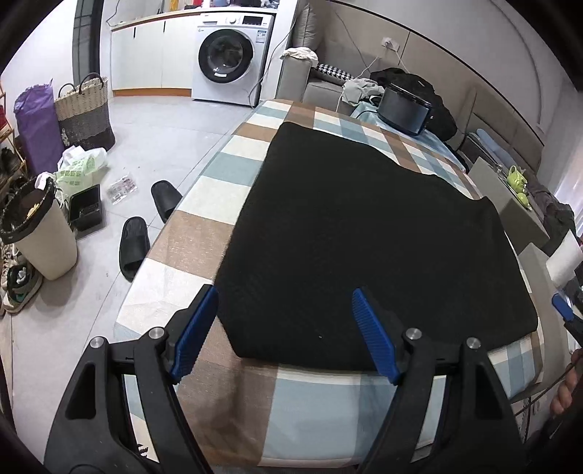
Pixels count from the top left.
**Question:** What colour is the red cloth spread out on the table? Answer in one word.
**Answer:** Black

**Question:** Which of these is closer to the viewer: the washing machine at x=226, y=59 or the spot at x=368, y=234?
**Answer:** Between the washing machine at x=226, y=59 and the spot at x=368, y=234, the one that comes first in depth is the spot at x=368, y=234.

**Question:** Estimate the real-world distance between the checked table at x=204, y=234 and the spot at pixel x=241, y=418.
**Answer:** A straight line from the checked table at x=204, y=234 to the spot at pixel x=241, y=418 would be 7.2 in long.

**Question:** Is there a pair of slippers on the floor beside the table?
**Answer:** Yes, there is a pair of dark slippers on the floor beside the table.

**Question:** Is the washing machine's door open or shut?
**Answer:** The washing machine's door is shut.

